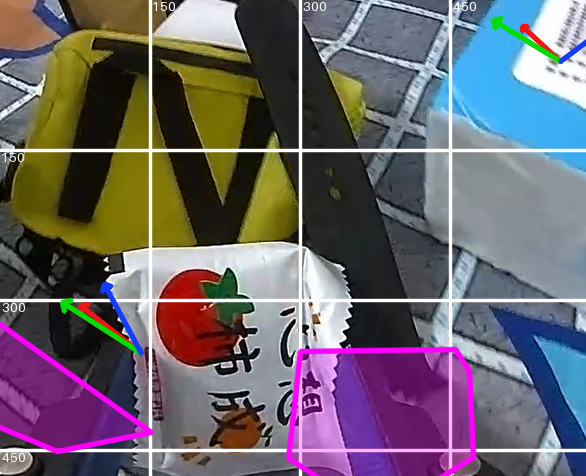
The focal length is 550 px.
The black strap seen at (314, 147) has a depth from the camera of 5.6 in.
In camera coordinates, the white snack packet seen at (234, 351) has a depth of 4.9 in.
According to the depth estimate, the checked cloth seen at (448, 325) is 6.1 in from the camera.
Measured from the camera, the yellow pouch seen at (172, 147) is 6.4 in away.
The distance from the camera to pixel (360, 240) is 5.4 in.
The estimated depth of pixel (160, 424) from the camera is 4.7 in.
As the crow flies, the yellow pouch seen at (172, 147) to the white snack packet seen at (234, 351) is 2.8 in.
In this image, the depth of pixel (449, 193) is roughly 6.1 in.
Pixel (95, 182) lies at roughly 6.2 in from the camera.
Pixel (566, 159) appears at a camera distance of 4.7 in.
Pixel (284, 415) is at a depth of 5.0 in.
